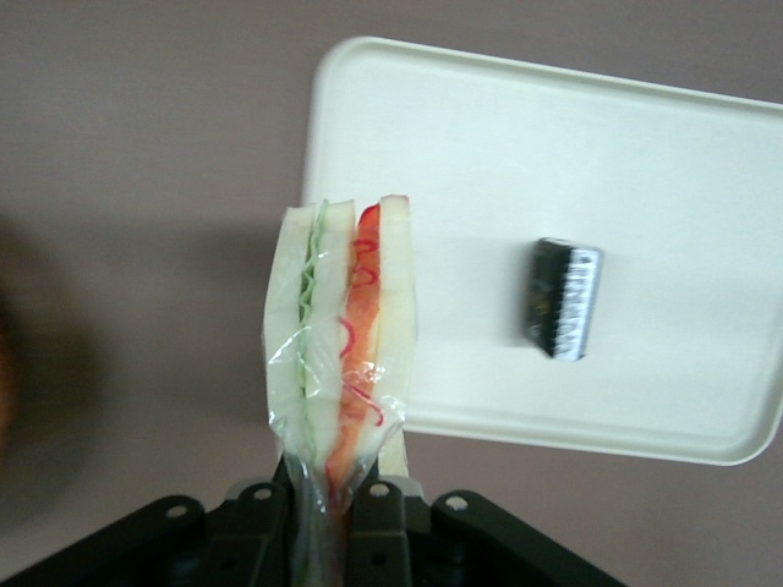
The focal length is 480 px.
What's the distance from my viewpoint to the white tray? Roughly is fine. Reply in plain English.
The white tray sits 333mm from the camera.
